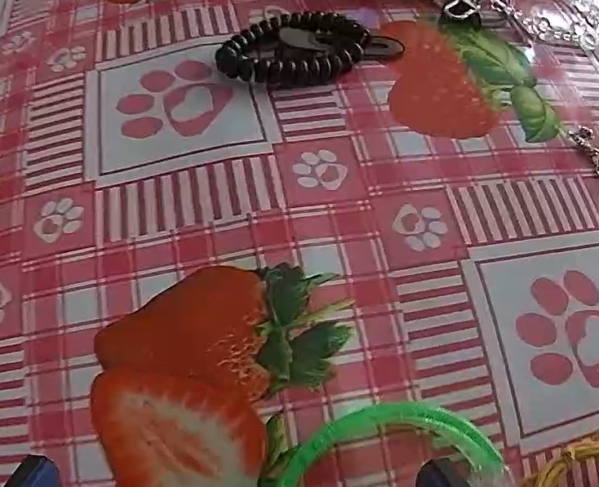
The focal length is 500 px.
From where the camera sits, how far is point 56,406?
143mm

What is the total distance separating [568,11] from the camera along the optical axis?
0.822ft

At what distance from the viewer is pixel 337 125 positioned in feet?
0.643

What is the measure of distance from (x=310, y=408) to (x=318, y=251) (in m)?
0.052

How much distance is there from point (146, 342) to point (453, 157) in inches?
5.27

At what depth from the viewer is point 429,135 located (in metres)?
0.196

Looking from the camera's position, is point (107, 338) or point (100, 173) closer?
point (107, 338)

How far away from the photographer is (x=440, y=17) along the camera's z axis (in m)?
0.233

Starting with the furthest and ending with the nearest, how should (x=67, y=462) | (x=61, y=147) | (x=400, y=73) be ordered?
1. (x=400, y=73)
2. (x=61, y=147)
3. (x=67, y=462)

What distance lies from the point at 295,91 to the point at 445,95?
64mm

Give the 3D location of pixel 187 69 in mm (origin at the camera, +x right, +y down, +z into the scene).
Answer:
(-47, -77, 208)

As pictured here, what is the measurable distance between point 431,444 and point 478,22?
0.204m

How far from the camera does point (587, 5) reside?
258 mm

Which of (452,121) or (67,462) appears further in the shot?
(452,121)

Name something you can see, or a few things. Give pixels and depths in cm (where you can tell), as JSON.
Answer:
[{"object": "black coiled hair tie", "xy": [294, 46]}, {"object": "strawberry-print tablecloth", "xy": [197, 224], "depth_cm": 17.4}, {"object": "clear bead chain", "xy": [539, 11]}, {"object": "gold bracelet", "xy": [589, 484]}]

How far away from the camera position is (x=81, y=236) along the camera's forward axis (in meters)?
0.170

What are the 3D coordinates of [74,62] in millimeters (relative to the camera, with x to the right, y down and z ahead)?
(-103, -91, 213)

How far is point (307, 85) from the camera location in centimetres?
20.5
